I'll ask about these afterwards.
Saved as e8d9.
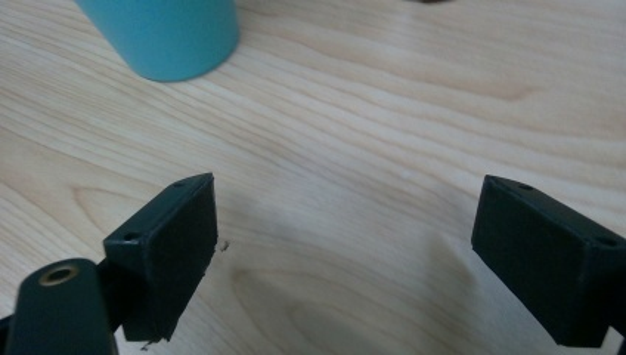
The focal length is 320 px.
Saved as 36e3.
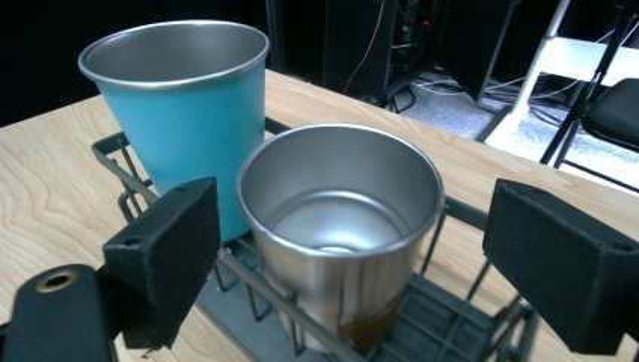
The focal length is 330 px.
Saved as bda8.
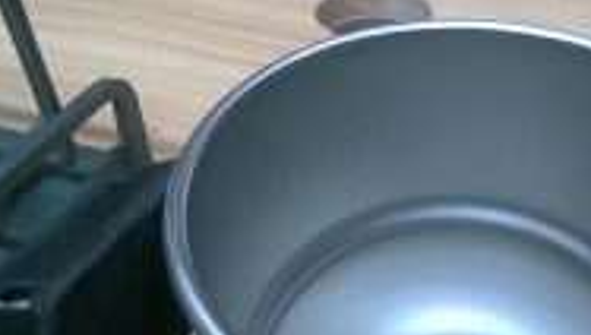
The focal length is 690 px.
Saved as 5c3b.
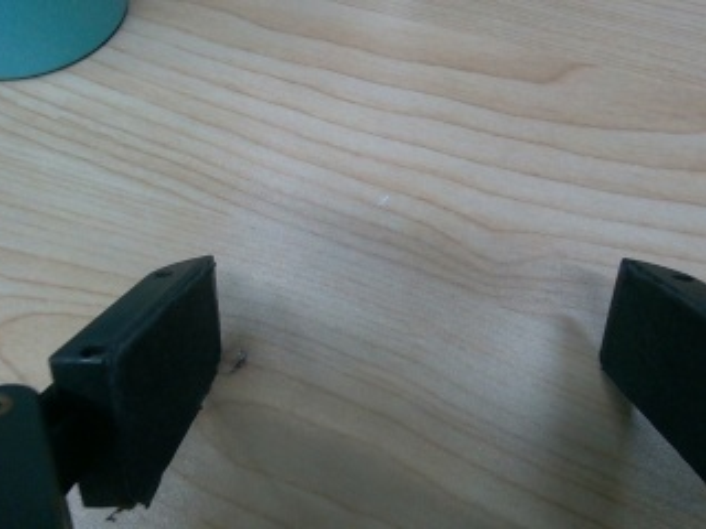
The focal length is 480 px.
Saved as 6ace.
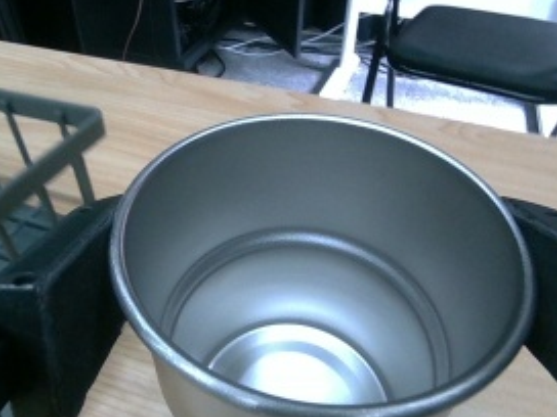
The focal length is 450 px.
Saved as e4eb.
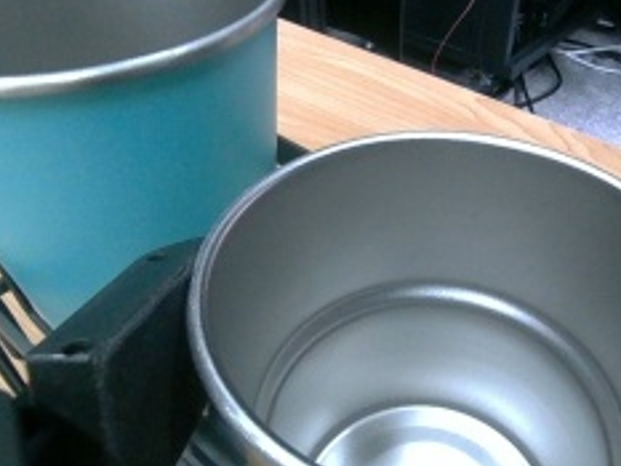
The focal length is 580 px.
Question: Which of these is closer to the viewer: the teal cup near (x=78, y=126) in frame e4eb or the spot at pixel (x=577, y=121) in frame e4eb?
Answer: the teal cup near (x=78, y=126) in frame e4eb

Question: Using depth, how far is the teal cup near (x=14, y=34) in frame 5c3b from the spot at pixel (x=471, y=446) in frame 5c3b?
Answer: roughly 155 mm

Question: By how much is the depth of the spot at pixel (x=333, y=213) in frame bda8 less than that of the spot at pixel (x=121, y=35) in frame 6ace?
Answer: 1342 mm

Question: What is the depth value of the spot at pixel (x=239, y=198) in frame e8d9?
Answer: roughly 122 mm

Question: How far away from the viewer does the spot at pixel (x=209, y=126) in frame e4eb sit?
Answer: roughly 112 mm

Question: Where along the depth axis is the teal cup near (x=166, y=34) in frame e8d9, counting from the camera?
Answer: roughly 132 mm

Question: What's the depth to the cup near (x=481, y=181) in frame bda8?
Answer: roughly 119 mm

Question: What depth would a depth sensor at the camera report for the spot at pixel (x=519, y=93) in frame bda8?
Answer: roughly 105 mm

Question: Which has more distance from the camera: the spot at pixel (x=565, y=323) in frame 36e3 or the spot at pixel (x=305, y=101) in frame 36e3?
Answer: the spot at pixel (x=305, y=101) in frame 36e3

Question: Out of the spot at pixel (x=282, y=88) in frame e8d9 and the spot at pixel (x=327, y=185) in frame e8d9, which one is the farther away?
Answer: the spot at pixel (x=282, y=88) in frame e8d9

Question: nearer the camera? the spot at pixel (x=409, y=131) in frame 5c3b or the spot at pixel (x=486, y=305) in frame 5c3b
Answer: the spot at pixel (x=486, y=305) in frame 5c3b

